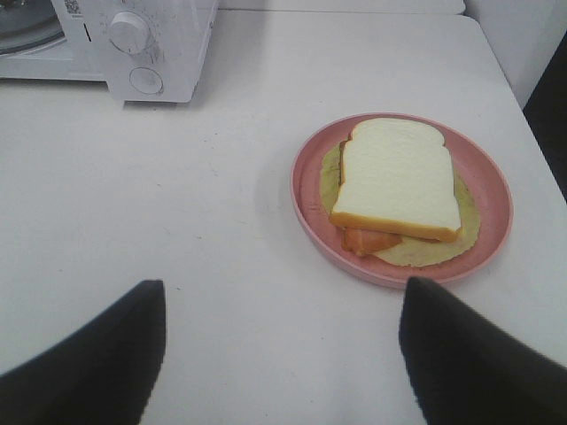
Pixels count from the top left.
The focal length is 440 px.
Q1. Side offset from my fingertips to the sandwich @ <396, 181>?
A1. 10.7 centimeters to the right.

Q2. How much lateral travel brings the tool tip in line with the round pink plate @ <306, 207>?
A2. Around 2.9 centimeters to the right.

Q3. How far does the hand need to go straight ahead to be even with the sandwich @ <396, 181>?
A3. The sandwich @ <396, 181>: 27.3 centimeters.

